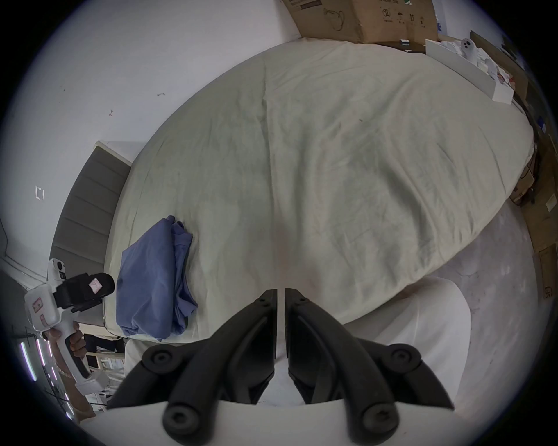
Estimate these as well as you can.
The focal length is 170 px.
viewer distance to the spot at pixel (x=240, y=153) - 9.5 inches
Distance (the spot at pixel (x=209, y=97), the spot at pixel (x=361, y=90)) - 23.0 inches
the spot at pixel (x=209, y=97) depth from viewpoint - 19.5 inches
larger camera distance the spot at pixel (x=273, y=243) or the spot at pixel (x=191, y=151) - the spot at pixel (x=191, y=151)
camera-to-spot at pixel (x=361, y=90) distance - 7.7 inches
